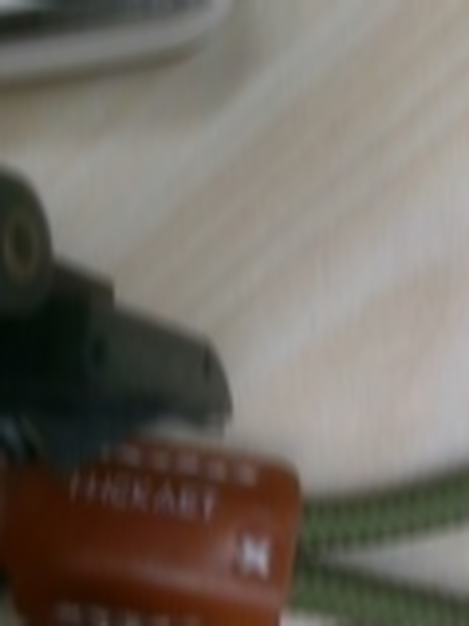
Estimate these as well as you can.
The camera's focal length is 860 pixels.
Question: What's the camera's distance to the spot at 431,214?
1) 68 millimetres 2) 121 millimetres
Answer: 2)

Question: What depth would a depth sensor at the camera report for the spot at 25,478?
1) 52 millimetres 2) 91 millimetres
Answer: 2)

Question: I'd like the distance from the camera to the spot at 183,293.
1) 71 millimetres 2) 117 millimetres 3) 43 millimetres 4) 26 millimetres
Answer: 2)

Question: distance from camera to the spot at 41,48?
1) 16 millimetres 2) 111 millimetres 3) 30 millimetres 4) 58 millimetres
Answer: 2)

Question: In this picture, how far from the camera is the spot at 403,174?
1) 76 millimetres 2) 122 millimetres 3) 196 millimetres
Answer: 2)

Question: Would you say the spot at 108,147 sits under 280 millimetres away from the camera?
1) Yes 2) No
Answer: 1)

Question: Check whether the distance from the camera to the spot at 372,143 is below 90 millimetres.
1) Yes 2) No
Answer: 2)

